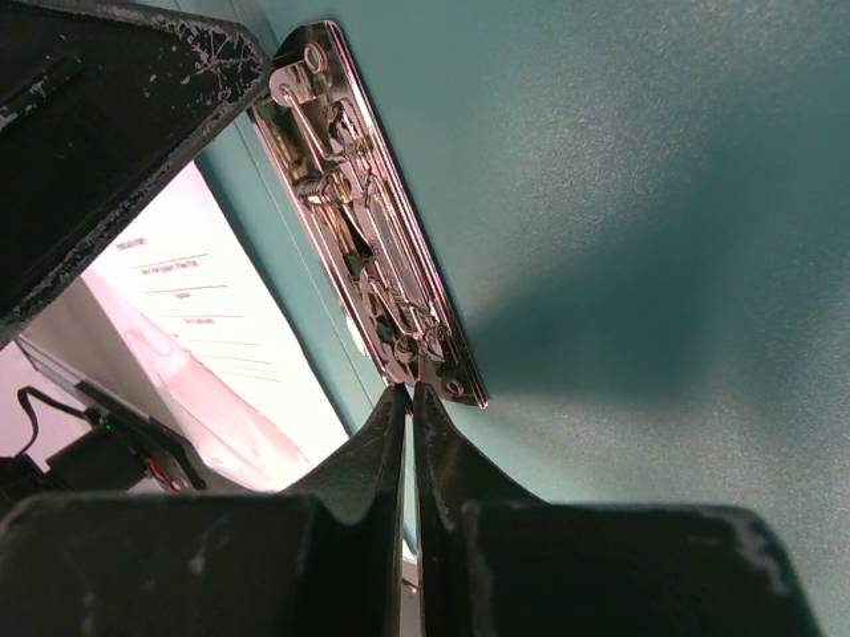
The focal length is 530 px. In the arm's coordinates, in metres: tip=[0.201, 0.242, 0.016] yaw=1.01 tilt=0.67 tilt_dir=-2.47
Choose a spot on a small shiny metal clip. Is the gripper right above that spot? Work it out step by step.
Small shiny metal clip: at (314, 120)
Spot straight below the gripper: (428, 375)
Error right in the image: about -0.032 m
Error up in the image: about 0.068 m
Image right, in the arm's axes = (cos(yaw), sin(yaw)) = (cos(1.01), sin(1.01)) = (0.532, 0.847)
Image up, in the arm's axes = (-sin(yaw), cos(yaw)) = (-0.847, 0.532)
Move = error right * image right + error up * image up = -0.032 * (0.532, 0.847) + 0.068 * (-0.847, 0.532) = (-0.075, 0.009) m
Goal = tip + move = (0.201, 0.242) + (-0.075, 0.009) = (0.126, 0.251) m
Distance to move = sqrt((-0.075)^2 + 0.009^2) = 0.076 m
Lined up (within 0.02 m)? 0.076 >= 0.02, so no
